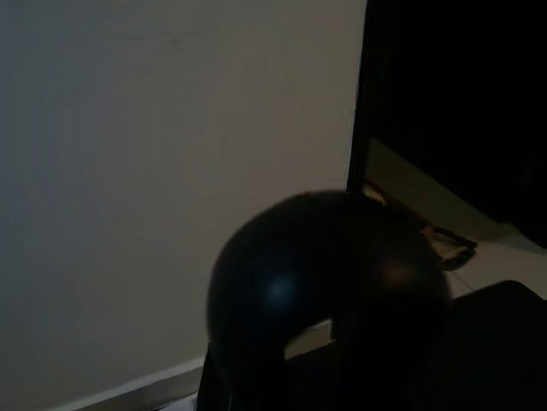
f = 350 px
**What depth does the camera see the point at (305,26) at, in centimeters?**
The point at (305,26) sits about 42.0cm away.

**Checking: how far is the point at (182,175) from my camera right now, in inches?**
18.6in or so.

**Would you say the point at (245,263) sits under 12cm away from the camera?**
Yes

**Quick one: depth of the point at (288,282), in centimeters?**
7.0cm, roughly.

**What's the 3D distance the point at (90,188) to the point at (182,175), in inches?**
roughly 4.5in

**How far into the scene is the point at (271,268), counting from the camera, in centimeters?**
It's 7.2cm away.

